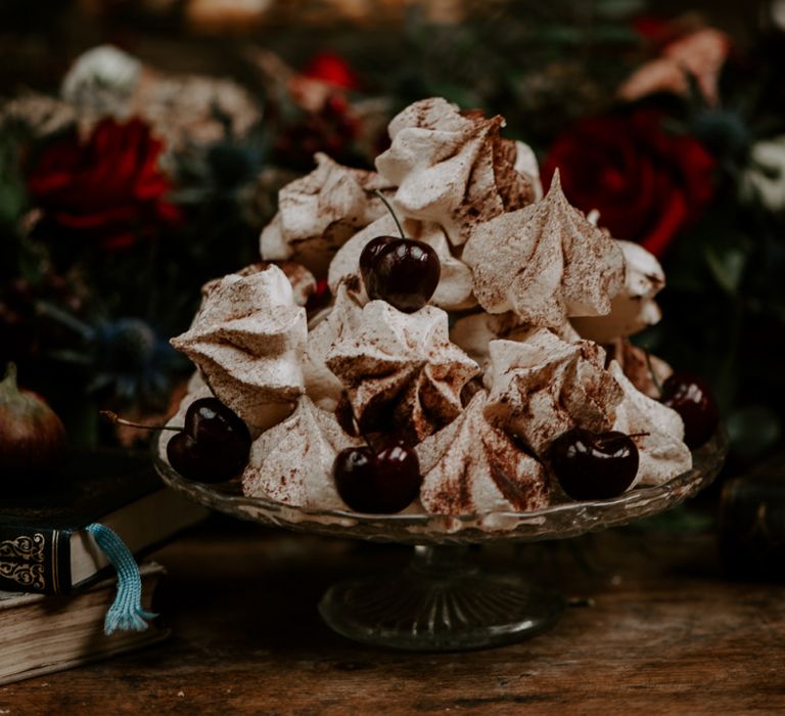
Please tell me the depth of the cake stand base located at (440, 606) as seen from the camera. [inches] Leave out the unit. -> 25.5
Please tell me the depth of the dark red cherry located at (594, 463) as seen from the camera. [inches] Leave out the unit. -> 22.3
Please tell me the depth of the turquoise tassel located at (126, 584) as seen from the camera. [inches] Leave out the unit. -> 23.9
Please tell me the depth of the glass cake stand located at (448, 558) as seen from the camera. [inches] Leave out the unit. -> 26.2
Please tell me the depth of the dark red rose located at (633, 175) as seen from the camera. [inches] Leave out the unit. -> 28.2
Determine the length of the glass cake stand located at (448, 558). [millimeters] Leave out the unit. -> 191
